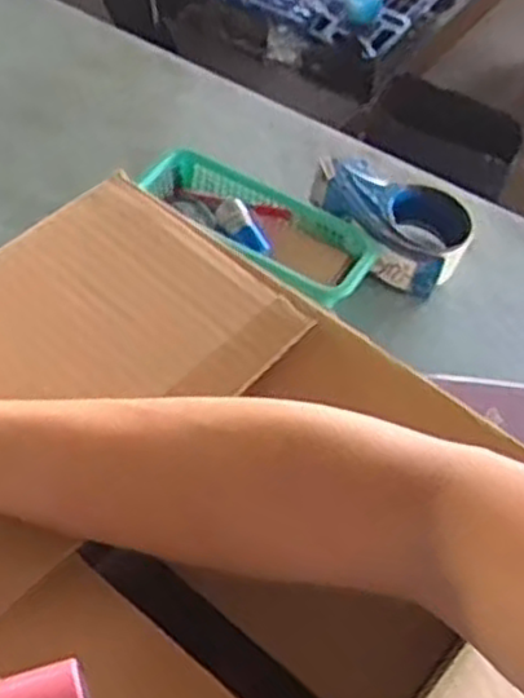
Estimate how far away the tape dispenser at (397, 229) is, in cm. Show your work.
Edges: (310, 194), (464, 253)
Real size ≈ 15.3 cm
Size in the image = √((464 - 310)² + (253 - 194)²) = 165 px
Focal length ≈ 900 px
Distance from the camera = focal length · real size / size in the image = 900 · 15.3 / 165 = 83.5 cm
